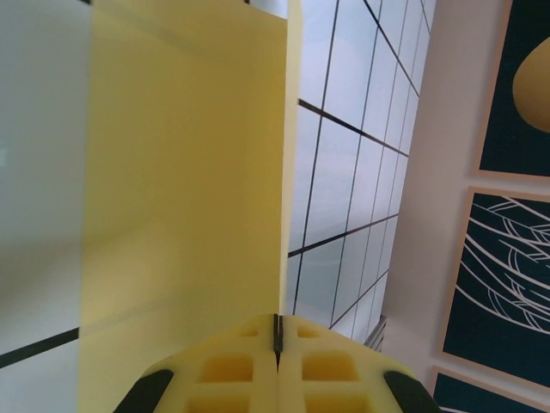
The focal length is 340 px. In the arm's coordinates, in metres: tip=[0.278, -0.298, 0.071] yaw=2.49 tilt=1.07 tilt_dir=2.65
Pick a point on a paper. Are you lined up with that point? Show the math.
Paper: pixel (190, 172)
Going straight down, the gripper lands at: (130, 277)
Offset right in the image ≈ 0.034 m
Offset up in the image ≈ 0.032 m
Image right, in the arm's axes = (cos(yaw), sin(yaw)) = (cos(2.49), sin(2.49)) = (-0.795, 0.606)
Image up, in the arm's axes = (-sin(yaw), cos(yaw)) = (-0.606, -0.795)
Move = offset right × image right + offset up × image up = 0.034 × (-0.795, 0.606) + 0.032 × (-0.606, -0.795) = (-0.046, -0.005) m
Goal = tip + move = (0.278, -0.298) + (-0.046, -0.005) = (0.232, -0.303) m
Length of the move = √((-0.046)² + (-0.005)²) = 0.046 m
Lined up (within 0.02 m)? 0.046 ≥ 0.02, so no
